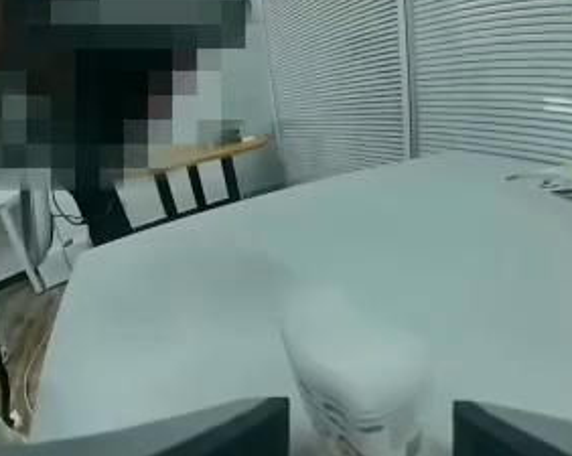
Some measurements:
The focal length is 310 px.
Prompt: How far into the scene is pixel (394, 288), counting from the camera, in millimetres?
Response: 261 millimetres

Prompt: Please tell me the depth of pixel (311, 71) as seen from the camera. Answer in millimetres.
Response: 1526 millimetres

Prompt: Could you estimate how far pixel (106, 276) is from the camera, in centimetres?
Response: 40.8 centimetres

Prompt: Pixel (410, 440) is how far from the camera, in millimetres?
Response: 109 millimetres

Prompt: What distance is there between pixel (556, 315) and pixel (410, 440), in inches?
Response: 6.8 inches

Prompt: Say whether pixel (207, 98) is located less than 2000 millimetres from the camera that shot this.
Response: no

